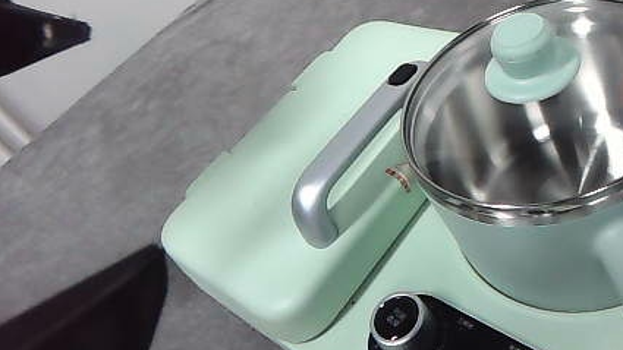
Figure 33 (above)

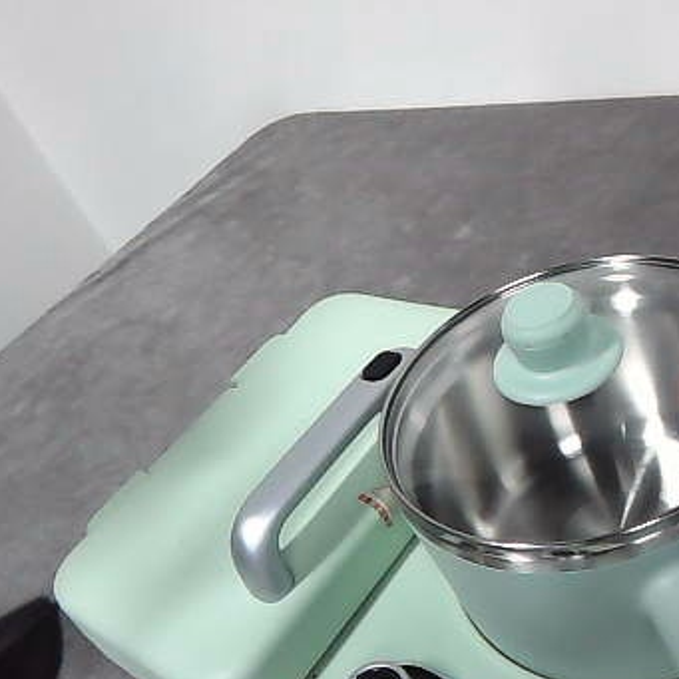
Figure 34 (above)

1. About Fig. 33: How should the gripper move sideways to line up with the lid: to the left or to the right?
Right
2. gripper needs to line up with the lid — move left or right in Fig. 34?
Right
